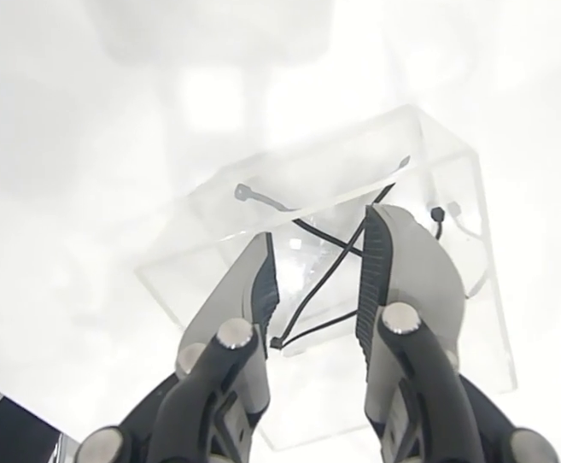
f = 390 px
(1) So which is further, the spot at pixel x=512, y=331 or the spot at pixel x=426, y=35?
Solution: the spot at pixel x=512, y=331
(2) depth from camera for the spot at pixel x=544, y=430
Solution: about 20.0 cm
(3) So how far is the spot at pixel x=262, y=121 from the spot at pixel x=544, y=430?
Solution: about 22.7 cm
(4) Along the viewing direction, how far away is the spot at pixel x=32, y=190?
Solution: about 14.4 cm
(5) Could you estimate how far the spot at pixel x=262, y=121 is from the camera?
Solution: about 12.5 cm
(6) What's the distance from my viewpoint to the spot at pixel x=557, y=91?
Solution: about 11.2 cm
(7) Distance between the spot at pixel x=361, y=197 and the spot at pixel x=557, y=91 please
Solution: about 7.1 cm
(8) Camera-to-spot at pixel x=361, y=197 range?
Solution: about 13.6 cm
